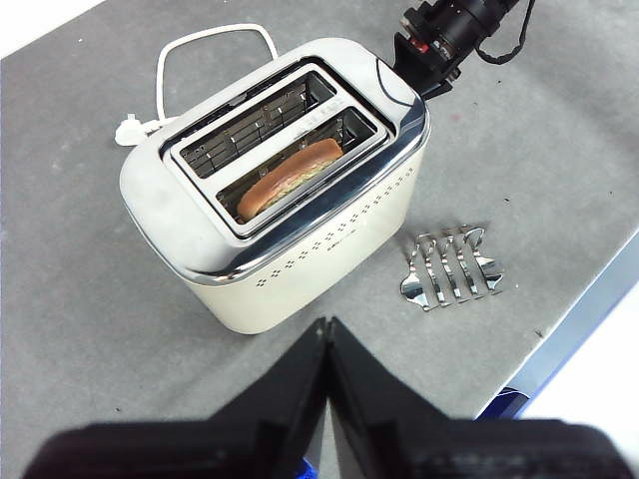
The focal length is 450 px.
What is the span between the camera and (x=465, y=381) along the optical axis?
461 mm

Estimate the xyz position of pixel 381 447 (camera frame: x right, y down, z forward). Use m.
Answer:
(0.007, 0.028, 0.062)

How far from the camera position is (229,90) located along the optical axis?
393 millimetres

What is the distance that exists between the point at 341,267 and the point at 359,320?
70 millimetres

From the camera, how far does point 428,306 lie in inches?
19.42

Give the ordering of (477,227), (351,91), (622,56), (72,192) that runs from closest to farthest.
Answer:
(351,91) < (477,227) < (72,192) < (622,56)

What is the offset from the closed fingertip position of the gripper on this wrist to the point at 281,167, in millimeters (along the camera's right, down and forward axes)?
(-36, -84, 218)

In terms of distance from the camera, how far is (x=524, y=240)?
52.5 cm

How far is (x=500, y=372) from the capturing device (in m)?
0.464

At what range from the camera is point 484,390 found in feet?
1.497

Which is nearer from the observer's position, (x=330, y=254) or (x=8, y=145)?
(x=330, y=254)

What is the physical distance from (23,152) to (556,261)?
674 millimetres

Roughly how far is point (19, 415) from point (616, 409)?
60.0 cm

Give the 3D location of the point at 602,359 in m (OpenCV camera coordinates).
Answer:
(0.289, 0.126, 0.478)

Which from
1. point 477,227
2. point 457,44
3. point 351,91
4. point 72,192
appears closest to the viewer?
point 351,91

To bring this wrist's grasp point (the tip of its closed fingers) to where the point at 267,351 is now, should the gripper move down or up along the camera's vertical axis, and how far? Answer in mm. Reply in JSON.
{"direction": "down", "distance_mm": 91}

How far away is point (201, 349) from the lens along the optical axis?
1.576 ft

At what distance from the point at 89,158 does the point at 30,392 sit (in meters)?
0.289

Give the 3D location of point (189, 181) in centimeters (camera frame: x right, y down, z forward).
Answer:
(-10.7, -4.6, 35.3)

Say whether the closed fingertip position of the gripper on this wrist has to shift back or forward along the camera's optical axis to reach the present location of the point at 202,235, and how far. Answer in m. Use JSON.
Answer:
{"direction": "forward", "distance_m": 0.200}

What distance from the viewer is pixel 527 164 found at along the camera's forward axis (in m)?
0.569

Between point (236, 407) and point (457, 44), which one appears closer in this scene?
point (236, 407)

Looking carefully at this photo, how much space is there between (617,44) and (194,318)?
689mm

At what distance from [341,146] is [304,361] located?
33.6 cm

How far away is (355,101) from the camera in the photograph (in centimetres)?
38.5

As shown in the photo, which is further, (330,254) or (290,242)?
(330,254)

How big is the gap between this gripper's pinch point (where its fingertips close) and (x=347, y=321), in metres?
0.363
